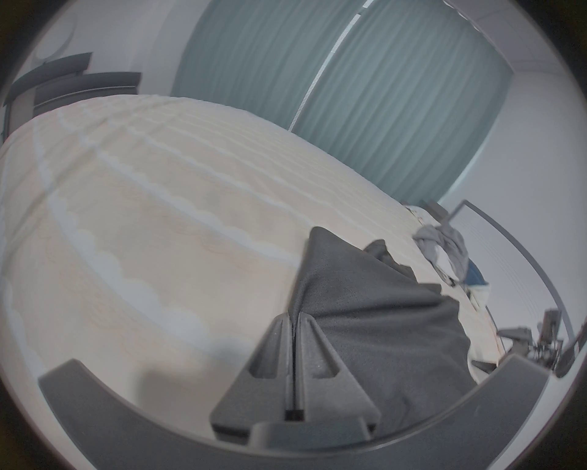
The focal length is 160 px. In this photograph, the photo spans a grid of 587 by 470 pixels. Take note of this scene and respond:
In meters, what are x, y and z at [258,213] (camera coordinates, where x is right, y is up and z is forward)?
(-0.034, 0.022, 0.155)

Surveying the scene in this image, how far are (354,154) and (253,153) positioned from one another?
1.345 metres

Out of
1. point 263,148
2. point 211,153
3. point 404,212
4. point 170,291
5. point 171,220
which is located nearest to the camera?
point 170,291

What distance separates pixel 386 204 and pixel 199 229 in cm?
77.1

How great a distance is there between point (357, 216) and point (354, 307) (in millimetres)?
223

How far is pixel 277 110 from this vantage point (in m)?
1.222

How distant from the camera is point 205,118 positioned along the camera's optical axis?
34.1 centimetres

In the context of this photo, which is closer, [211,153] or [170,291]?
[170,291]

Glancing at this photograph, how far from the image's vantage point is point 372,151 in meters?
1.254

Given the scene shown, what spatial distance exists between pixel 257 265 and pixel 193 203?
0.078 metres

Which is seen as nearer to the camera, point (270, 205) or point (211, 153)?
point (270, 205)

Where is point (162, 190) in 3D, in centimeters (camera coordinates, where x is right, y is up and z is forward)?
(-11.6, 4.0, 11.4)

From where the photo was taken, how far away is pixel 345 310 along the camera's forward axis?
0.107m

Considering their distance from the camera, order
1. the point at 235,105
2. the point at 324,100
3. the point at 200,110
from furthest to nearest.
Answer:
the point at 235,105
the point at 324,100
the point at 200,110

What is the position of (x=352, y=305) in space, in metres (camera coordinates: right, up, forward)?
(0.045, -0.052, 0.109)

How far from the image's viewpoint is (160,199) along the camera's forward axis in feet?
0.350

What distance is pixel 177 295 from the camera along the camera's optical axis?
0.228 feet

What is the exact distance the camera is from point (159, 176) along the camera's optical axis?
0.404 feet

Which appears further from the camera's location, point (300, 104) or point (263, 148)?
point (300, 104)

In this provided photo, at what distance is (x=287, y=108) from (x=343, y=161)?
713mm

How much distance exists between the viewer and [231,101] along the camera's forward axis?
47.89 inches

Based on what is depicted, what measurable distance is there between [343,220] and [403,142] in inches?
60.00

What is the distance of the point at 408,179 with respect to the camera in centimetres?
130.5
